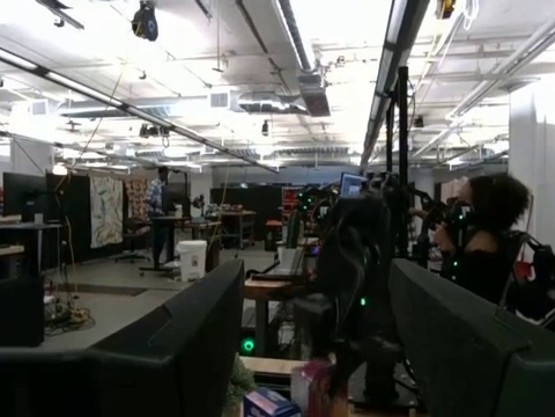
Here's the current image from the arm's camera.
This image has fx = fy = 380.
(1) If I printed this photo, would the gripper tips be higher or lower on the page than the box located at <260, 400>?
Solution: higher
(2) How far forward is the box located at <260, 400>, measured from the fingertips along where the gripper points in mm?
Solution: 273
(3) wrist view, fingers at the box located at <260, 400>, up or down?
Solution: down
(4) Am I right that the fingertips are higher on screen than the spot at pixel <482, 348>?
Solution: yes
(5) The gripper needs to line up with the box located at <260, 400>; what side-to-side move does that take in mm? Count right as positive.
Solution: -47
